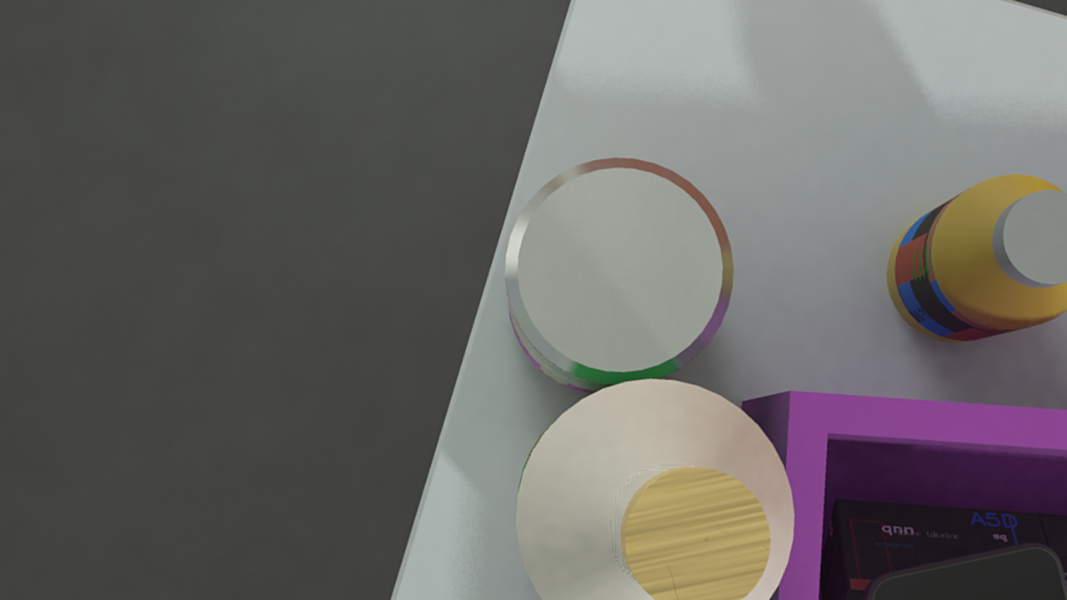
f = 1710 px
- the can at pixel column 617, row 274 distance to camera: 0.55 meters
- d(the surface at column 724, row 32, the bottle at pixel column 648, row 517): 0.35 meters
- Euclidean distance the surface at column 583, row 394 to the can at pixel column 617, row 274: 0.12 meters
